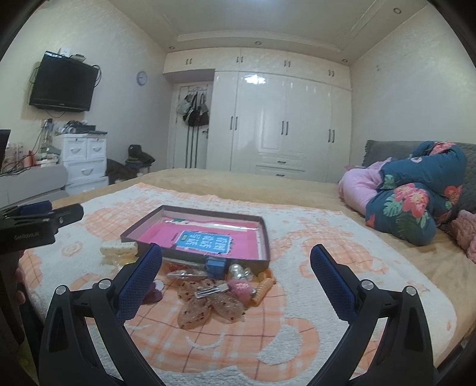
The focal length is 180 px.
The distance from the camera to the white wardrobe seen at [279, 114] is 2.60 m.
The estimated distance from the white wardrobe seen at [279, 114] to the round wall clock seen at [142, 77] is 2.24 m.
